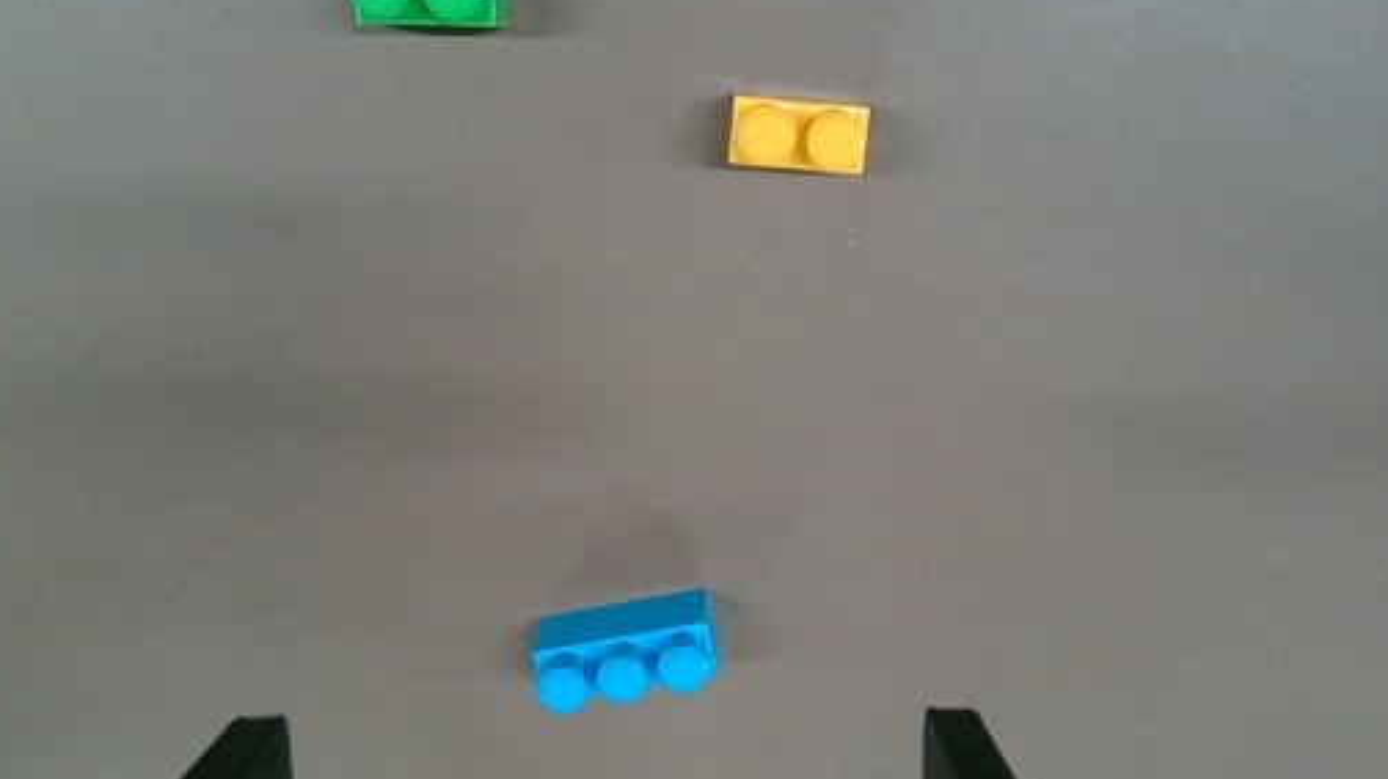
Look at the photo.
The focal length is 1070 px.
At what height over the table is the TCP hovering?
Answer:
388 mm
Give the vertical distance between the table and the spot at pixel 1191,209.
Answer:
0 mm
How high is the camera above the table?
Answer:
531 mm
